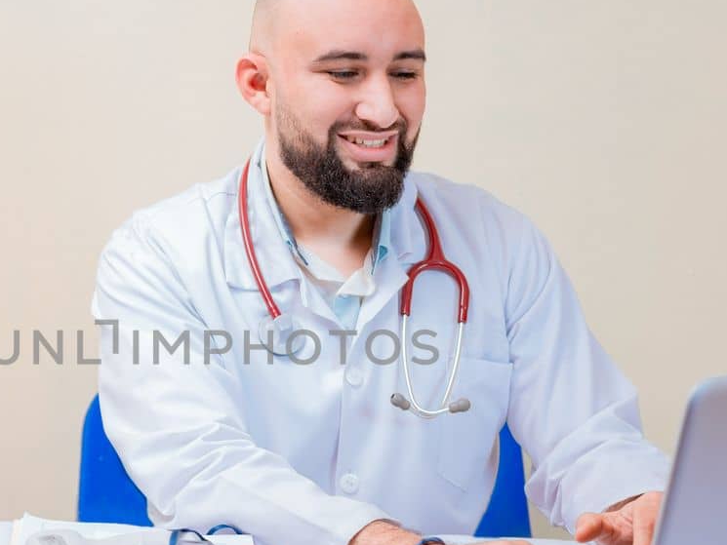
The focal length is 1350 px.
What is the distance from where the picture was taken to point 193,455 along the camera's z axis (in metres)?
1.75

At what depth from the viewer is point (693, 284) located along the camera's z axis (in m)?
2.84

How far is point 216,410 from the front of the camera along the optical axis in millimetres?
1825

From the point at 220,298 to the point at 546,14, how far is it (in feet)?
3.47

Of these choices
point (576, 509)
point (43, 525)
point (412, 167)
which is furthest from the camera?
point (412, 167)

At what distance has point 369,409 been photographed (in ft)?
6.99

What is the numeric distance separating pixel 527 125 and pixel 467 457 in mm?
850

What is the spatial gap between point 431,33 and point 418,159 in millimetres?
250

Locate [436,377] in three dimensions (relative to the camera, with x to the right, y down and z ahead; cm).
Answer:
(11, 17, 215)

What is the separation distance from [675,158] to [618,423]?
0.92 metres

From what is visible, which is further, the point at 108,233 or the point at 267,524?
the point at 108,233

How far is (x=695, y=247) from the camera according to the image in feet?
9.30

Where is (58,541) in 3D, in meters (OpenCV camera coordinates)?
(-0.32, 0.28, 1.37)

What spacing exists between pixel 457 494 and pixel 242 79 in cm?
76

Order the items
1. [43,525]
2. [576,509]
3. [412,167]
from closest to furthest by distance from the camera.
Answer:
[43,525]
[576,509]
[412,167]

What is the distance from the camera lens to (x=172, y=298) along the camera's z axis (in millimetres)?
2057

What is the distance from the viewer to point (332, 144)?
6.82ft

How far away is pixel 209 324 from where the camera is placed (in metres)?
2.07

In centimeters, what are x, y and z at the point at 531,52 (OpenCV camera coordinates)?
(33, -44, 278)

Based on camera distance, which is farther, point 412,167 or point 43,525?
point 412,167

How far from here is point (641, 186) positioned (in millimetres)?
2820

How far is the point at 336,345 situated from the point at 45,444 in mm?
920

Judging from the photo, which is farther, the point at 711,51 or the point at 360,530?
the point at 711,51
